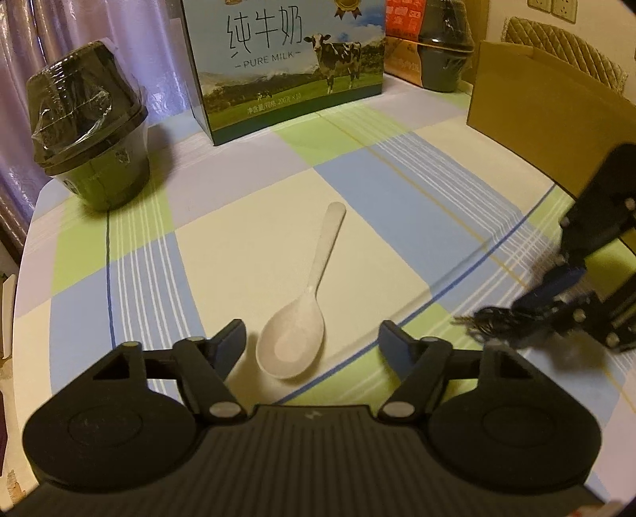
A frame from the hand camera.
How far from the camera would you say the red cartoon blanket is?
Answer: No red cartoon blanket in view.
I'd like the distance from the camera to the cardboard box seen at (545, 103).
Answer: 225 millimetres.
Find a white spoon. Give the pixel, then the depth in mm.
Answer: (302, 314), 181 millimetres
